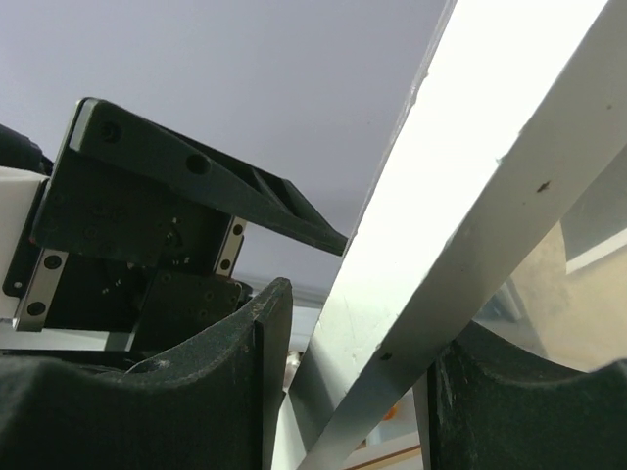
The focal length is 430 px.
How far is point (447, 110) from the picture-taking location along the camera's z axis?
64 mm

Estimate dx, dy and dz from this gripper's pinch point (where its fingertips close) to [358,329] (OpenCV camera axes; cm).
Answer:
(-0.3, 0.2, -6.2)

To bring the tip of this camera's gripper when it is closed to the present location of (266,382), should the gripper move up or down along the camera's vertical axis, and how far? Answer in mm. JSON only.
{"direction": "down", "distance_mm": 19}

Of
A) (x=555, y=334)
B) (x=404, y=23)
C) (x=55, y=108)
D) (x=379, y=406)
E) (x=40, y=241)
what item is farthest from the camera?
(x=55, y=108)

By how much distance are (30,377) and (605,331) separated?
47.1cm

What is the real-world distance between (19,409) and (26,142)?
240 mm

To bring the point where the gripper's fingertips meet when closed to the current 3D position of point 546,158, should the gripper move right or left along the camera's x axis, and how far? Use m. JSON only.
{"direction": "right", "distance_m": 0.018}

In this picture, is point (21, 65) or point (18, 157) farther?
point (21, 65)

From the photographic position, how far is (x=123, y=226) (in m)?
0.185

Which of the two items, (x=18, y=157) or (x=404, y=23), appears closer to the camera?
(x=18, y=157)

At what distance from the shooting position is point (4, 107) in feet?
2.170

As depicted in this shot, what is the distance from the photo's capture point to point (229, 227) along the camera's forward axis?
0.221 meters

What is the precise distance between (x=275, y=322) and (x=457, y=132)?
7.5 cm

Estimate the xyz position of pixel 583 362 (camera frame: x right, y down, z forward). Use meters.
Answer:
(0.274, 0.130, 0.404)

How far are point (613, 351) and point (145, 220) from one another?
41.2 centimetres

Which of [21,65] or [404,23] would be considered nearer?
[404,23]

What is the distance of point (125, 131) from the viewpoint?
0.165m

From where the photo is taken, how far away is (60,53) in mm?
608

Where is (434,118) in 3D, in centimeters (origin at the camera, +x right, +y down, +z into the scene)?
(1.9, -1.9, 6.7)

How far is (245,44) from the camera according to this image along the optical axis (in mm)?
586

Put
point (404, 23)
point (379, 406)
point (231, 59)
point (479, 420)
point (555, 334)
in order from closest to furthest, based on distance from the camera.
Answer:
point (479, 420)
point (379, 406)
point (555, 334)
point (404, 23)
point (231, 59)

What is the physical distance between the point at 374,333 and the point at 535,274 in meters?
0.505

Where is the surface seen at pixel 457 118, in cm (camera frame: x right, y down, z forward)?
(2.1, -1.7, 6.2)

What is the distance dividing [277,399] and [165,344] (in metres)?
0.110

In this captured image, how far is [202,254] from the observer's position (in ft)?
0.704

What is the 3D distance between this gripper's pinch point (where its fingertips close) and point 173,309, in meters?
0.102

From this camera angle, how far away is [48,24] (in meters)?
0.587
